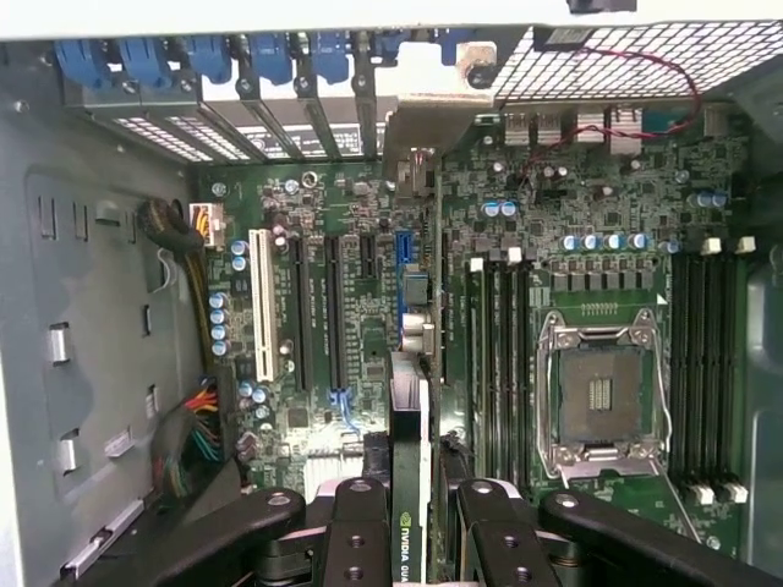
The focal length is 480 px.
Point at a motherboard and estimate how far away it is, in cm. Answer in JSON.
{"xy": [585, 329], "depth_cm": 28.5}
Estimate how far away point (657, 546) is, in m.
0.08
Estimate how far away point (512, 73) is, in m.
0.20
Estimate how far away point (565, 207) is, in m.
0.28
